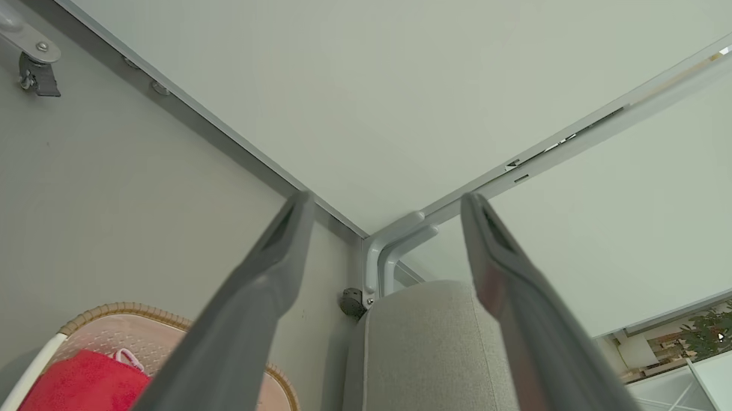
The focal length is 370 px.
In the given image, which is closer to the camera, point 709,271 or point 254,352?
point 254,352

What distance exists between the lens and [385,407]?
23.27 inches

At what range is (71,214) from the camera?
1.684ft

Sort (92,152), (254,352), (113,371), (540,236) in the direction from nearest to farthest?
(254,352), (113,371), (92,152), (540,236)

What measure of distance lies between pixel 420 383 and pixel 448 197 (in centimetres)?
43.8

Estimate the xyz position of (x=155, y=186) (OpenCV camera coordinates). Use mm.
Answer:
(-362, -33, 638)

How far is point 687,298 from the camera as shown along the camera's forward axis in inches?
47.99

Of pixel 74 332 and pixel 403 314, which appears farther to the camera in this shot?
pixel 403 314

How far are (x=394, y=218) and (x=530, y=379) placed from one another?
2.857ft

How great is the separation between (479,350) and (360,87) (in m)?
0.496

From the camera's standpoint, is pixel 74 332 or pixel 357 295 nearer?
pixel 74 332

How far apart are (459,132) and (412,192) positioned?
0.604ft

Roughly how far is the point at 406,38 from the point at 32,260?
622 millimetres

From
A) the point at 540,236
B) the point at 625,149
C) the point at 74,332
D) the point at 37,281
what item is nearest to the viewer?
the point at 74,332

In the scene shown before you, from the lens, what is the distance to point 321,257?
0.904 meters

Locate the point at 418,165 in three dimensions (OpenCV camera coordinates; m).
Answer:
(0.117, -0.090, 0.811)

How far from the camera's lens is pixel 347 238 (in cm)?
102.7

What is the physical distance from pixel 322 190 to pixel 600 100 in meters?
0.613

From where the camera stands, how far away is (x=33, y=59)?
497 millimetres

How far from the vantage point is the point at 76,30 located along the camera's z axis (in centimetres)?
64.0

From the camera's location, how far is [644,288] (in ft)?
3.852

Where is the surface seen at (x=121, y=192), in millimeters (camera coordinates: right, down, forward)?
(-385, -20, 583)

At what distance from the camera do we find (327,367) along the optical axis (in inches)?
29.70
